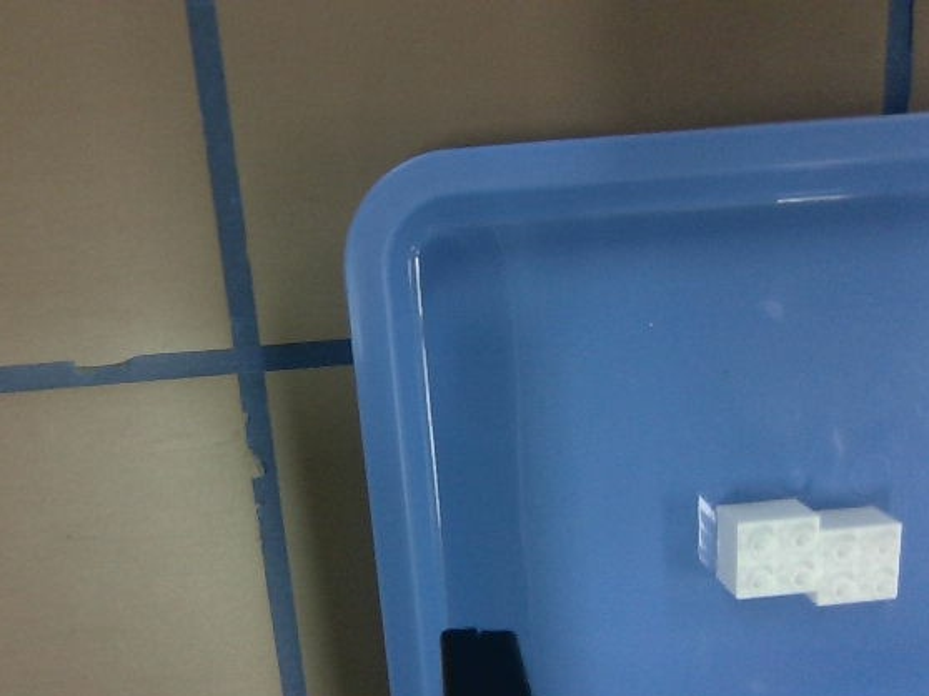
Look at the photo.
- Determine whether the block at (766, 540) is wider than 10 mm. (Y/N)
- Y
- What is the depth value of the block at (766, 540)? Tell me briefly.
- Looking through the camera, the block at (766, 540) is about 290 mm away.
